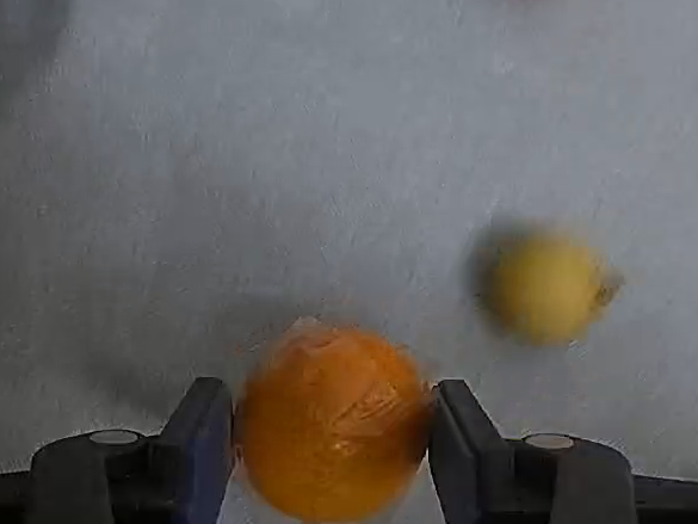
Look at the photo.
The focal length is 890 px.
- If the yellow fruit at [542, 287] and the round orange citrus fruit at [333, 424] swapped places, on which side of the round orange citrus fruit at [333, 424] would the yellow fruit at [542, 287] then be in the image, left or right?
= left
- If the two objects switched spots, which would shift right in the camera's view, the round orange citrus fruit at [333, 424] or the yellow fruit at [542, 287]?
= the round orange citrus fruit
